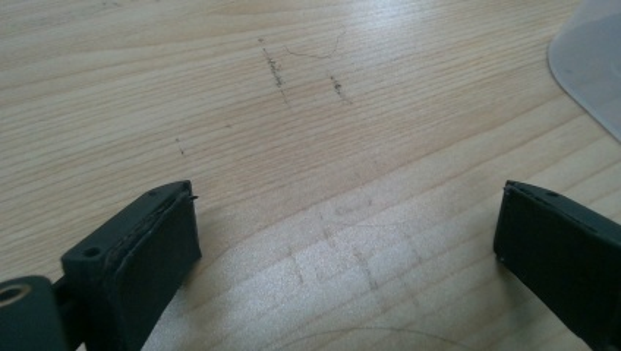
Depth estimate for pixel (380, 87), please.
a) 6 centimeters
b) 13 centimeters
b
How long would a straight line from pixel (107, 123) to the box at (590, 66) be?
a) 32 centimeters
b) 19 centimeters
b
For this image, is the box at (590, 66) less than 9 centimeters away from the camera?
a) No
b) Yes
a
